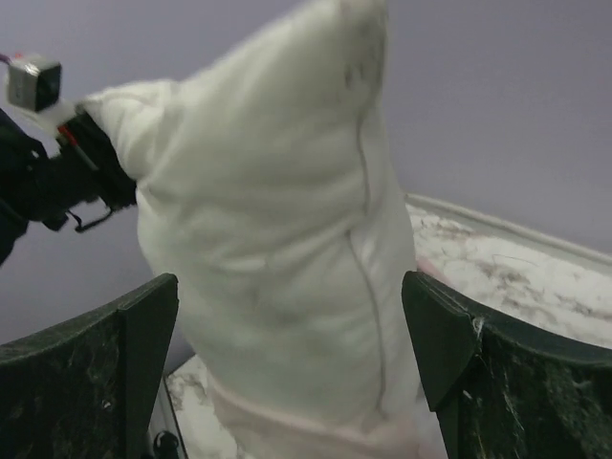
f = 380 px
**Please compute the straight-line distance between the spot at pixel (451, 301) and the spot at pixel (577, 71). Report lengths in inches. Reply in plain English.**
Straight-line distance, the spot at pixel (451, 301) to the spot at pixel (577, 71): 20.9 inches.

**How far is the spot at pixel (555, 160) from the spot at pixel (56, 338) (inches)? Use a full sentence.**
The estimated distance from the spot at pixel (56, 338) to the spot at pixel (555, 160) is 26.8 inches.

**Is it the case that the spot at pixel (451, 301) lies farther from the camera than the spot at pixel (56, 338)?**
Yes.

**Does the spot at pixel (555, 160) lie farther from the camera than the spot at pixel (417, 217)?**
No.

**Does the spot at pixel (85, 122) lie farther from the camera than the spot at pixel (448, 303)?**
Yes.

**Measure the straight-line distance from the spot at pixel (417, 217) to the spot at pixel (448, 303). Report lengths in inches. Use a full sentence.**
The distance separating the spot at pixel (417, 217) and the spot at pixel (448, 303) is roughly 32.0 inches.

